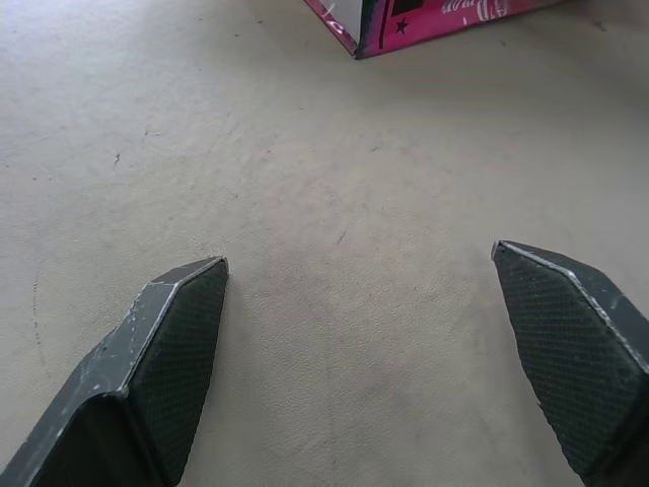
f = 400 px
Depth check: which is nearer the camera, the surface at (157, 466) or the surface at (289, 219)?
A. the surface at (289, 219)
B. the surface at (157, 466)
B. the surface at (157, 466)

What's the difference between how far the surface at (39, 193) is and how far the surface at (552, 308) is from the camera?
A. 48 millimeters
B. 32 millimeters
C. 71 millimeters
D. 105 millimeters
B. 32 millimeters

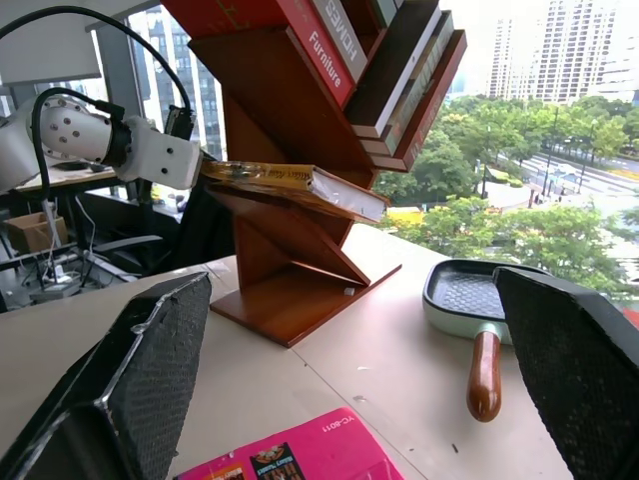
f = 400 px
Depth check: which is nearer the camera, the surface at (126, 125) or the surface at (536, 403)?
A. the surface at (126, 125)
B. the surface at (536, 403)
B. the surface at (536, 403)

What's the difference between how far the surface at (425, 46) is and how far the surface at (437, 379) is from the camera?
A. 115 millimeters
B. 216 millimeters
A. 115 millimeters

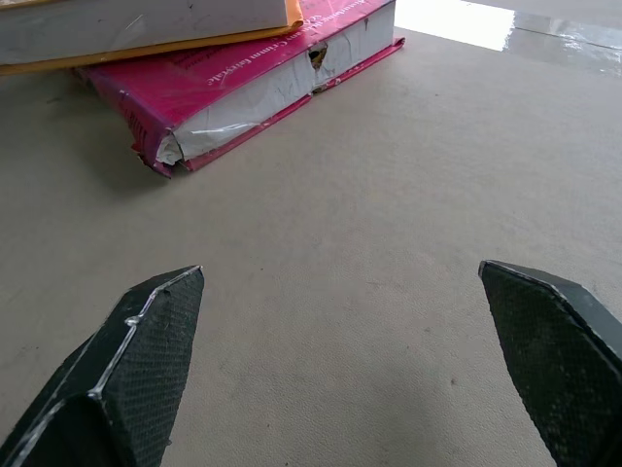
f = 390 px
Depth check: which is nearer the camera, the surface at (487, 185) or the surface at (457, 428)?
A. the surface at (457, 428)
B. the surface at (487, 185)
A. the surface at (457, 428)

What's the difference between how far the surface at (182, 143) is and how far the surface at (339, 318) is from the camera?
A. 21 millimeters
B. 89 millimeters
C. 43 millimeters
C. 43 millimeters

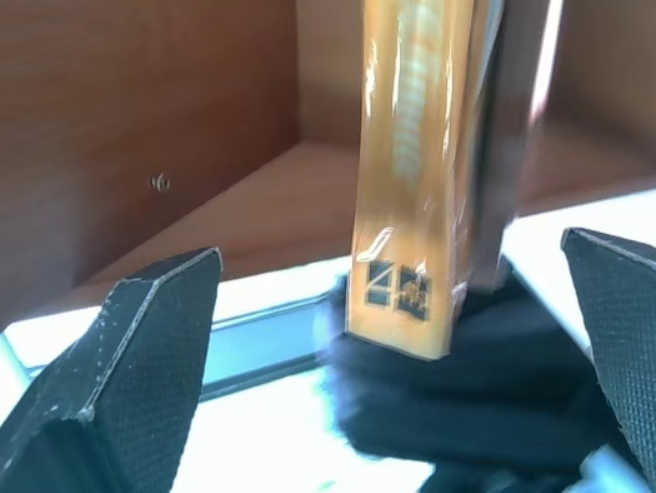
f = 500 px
Depth check: which is nearer the camera, the surface at (126, 349) or the surface at (587, 267)?
A. the surface at (126, 349)
B. the surface at (587, 267)
A. the surface at (126, 349)

